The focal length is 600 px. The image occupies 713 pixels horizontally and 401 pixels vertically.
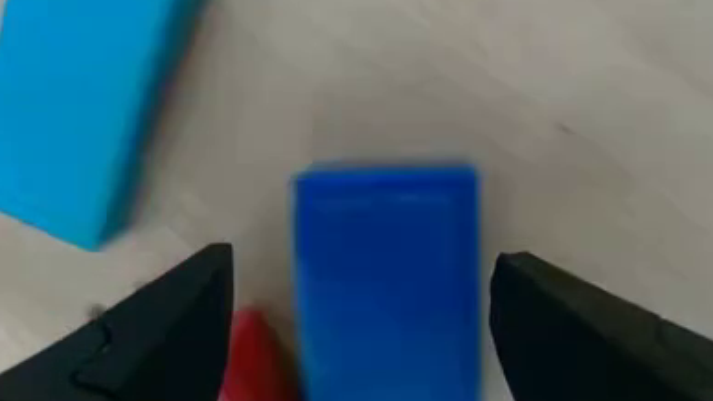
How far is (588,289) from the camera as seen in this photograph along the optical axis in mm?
87

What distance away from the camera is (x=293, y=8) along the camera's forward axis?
0.381ft

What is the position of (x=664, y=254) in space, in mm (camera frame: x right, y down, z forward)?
(58, 10, 118)

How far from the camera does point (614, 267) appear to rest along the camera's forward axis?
12.0cm

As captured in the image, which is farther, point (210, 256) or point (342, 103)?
point (342, 103)

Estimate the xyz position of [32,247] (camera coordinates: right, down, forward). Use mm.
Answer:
(-76, 11, 134)

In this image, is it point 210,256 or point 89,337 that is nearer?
point 89,337

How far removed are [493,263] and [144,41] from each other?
0.080m

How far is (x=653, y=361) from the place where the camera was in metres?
0.068

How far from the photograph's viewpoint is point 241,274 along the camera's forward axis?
129 millimetres

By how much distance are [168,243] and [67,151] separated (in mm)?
31

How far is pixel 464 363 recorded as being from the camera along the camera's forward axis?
0.107 meters

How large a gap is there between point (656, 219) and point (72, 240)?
0.371 ft

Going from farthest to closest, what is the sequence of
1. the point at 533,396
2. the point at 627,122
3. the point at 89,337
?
the point at 627,122 → the point at 533,396 → the point at 89,337

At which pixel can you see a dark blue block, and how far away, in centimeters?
[388,320], 10.7 centimeters

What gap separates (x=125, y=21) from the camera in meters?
0.104

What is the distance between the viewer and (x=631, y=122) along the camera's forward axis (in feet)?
0.374

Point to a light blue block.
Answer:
(78, 80)

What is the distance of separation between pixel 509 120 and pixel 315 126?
0.038 metres
